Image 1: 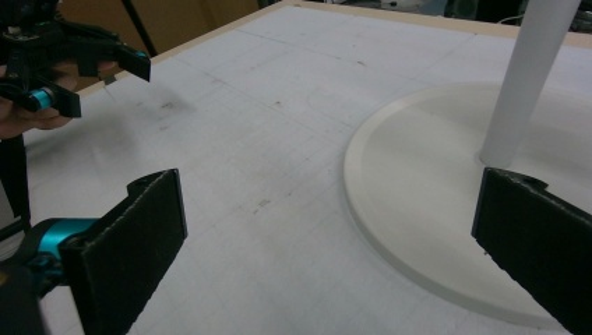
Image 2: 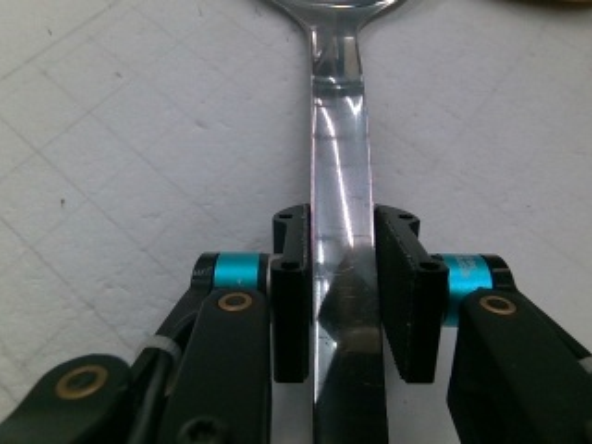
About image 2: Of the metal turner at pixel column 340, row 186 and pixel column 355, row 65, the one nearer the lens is the metal turner at pixel column 340, row 186.
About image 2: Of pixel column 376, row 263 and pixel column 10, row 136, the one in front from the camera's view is pixel column 376, row 263.
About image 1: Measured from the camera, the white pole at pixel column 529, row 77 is sixteen centimetres away.
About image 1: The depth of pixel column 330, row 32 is forty-seven centimetres.
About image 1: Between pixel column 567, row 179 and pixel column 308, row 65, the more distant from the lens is pixel column 308, row 65.
